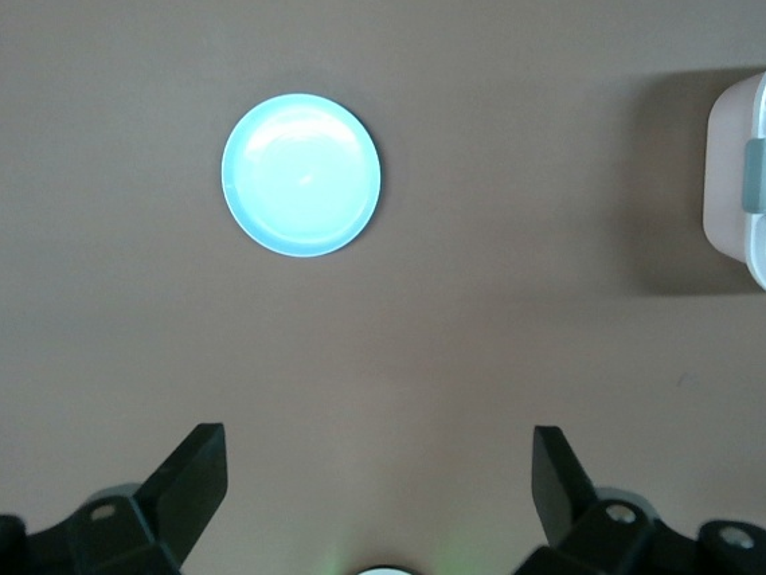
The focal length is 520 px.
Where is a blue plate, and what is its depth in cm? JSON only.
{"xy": [301, 164], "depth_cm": 60.5}
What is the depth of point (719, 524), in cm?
9.9
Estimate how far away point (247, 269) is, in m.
0.64
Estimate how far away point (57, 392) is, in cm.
68.1
